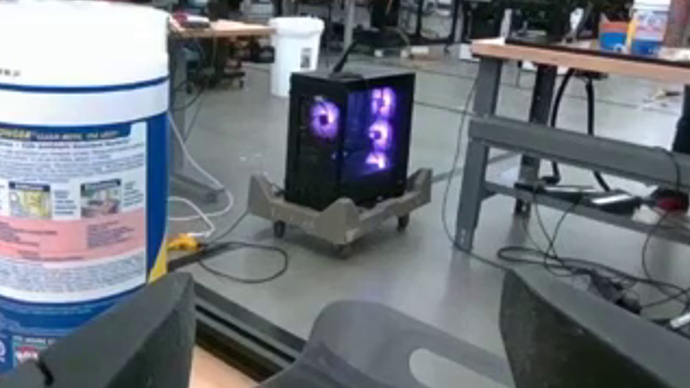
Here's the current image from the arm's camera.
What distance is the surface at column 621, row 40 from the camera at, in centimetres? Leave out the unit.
214.2
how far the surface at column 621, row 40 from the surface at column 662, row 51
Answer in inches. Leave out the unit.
4.5
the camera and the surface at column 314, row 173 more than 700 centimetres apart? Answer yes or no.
no
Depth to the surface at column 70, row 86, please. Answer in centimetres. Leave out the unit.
33.0
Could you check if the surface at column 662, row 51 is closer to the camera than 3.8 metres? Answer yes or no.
yes
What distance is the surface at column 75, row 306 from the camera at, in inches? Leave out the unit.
14.4
